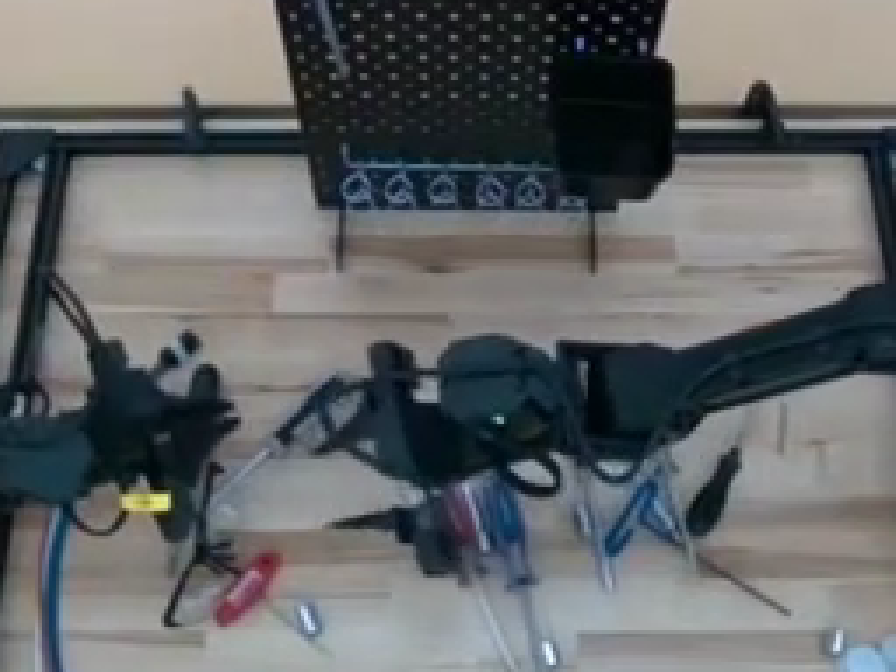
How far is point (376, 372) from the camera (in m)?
0.856
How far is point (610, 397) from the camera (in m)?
0.784
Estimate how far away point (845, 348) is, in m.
0.694
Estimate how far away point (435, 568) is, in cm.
80.2
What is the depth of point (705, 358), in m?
0.756
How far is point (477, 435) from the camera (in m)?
0.815
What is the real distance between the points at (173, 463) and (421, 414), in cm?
23.9
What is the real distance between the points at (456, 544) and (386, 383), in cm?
13.1
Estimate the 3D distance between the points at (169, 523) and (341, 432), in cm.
15.3
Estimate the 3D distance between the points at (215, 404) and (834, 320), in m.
0.525
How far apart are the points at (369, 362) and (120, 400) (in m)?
0.195
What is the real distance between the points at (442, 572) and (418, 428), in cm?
10.8
